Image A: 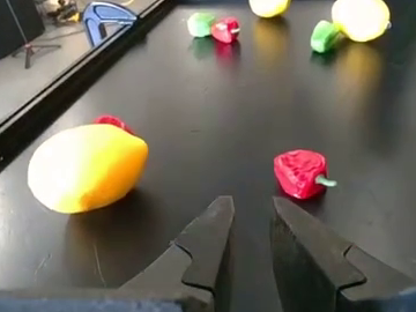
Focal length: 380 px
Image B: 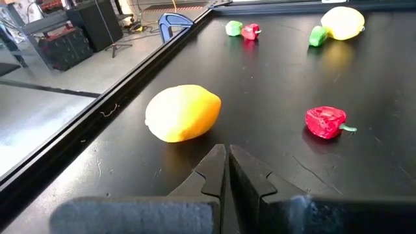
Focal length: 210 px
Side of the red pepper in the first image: right.
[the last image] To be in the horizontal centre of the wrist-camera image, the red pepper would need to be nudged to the left.
